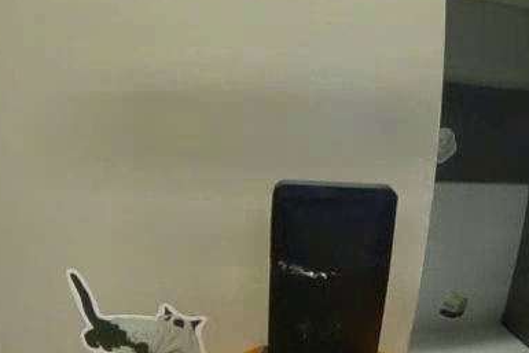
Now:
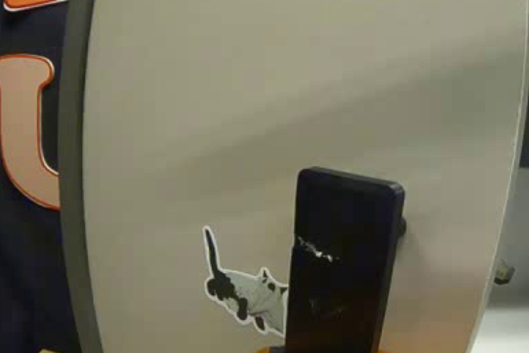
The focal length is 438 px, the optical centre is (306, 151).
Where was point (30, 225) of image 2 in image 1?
out of view
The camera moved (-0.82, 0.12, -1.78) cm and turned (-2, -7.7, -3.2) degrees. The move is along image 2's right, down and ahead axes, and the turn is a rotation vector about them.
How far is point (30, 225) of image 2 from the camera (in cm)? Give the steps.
Same point in image 1: out of view, so can't triangulate
Estimated depth ≈ 44.3 cm
